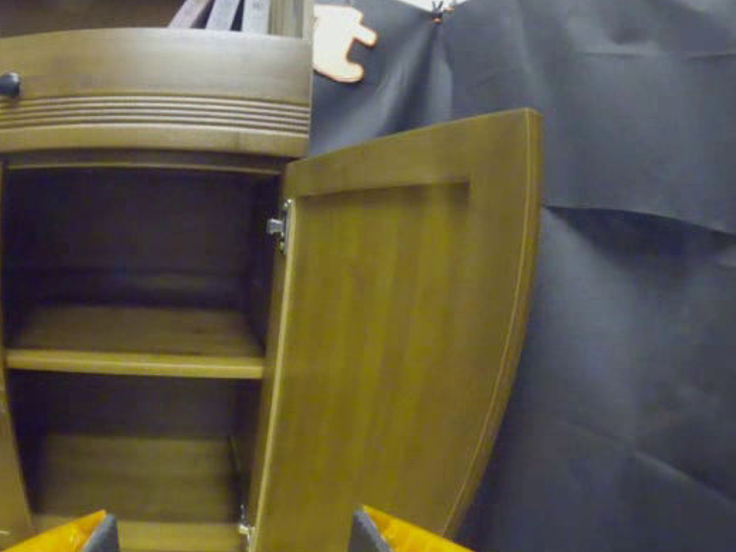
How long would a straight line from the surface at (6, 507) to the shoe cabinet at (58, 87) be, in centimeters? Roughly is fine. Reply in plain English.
Taking depth into account, the surface at (6, 507) and the shoe cabinet at (58, 87) are 53cm apart.
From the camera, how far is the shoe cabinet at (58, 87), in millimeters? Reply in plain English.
The shoe cabinet at (58, 87) is at a depth of 313mm.
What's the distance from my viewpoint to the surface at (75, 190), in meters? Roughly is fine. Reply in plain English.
Seen from the camera, the surface at (75, 190) lies at a depth of 0.60m.
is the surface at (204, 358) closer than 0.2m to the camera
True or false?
false
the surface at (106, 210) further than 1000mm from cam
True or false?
false
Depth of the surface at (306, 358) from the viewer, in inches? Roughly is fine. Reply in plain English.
From where the picture was taken, the surface at (306, 358) is about 15in away.
